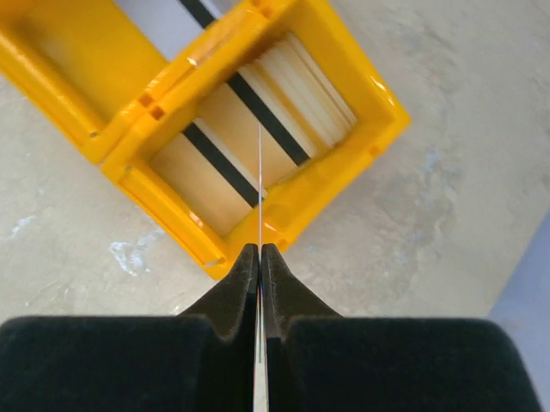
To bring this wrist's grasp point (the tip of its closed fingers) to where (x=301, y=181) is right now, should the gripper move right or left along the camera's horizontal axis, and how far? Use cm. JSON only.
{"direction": "right", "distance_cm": 2.6}

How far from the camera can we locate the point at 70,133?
24.5 centimetres

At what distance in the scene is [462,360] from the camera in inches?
1.25

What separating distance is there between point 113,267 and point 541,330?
0.40m

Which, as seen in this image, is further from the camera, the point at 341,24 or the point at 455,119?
the point at 455,119

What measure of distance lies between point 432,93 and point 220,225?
0.742 ft

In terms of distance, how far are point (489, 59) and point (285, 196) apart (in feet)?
0.80

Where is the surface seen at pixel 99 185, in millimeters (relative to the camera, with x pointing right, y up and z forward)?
(-136, 16, 285)

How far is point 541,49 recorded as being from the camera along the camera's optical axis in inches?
14.45

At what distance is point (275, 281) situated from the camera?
100 mm

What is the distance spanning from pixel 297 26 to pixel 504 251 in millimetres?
311

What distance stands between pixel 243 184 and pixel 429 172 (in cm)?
17.8

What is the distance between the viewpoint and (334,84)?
283mm

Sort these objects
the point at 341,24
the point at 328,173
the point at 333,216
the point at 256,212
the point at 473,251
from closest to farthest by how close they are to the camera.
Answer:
1. the point at 341,24
2. the point at 328,173
3. the point at 256,212
4. the point at 333,216
5. the point at 473,251

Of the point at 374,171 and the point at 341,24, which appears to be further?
the point at 374,171

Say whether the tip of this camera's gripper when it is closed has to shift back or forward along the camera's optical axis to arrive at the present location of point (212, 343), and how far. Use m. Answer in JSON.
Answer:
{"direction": "back", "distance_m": 0.111}

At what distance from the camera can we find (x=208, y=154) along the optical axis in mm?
298

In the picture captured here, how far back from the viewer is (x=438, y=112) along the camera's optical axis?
349mm

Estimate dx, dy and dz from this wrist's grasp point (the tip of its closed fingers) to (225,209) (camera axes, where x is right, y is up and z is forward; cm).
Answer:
(-3.5, 1.4, 16.0)

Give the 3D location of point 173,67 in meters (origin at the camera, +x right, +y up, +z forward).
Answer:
(-0.059, 0.080, 0.213)

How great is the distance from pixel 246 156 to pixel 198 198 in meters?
0.05

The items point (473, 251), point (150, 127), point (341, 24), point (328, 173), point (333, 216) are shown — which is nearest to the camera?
point (150, 127)

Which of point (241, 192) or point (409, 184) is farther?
point (409, 184)

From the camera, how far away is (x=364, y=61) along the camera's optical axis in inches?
9.56

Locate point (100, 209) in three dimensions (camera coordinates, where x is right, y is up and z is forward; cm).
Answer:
(-13.6, -0.3, 28.7)

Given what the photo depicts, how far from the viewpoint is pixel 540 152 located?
0.38 m

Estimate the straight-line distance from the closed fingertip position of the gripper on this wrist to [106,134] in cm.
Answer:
13.9
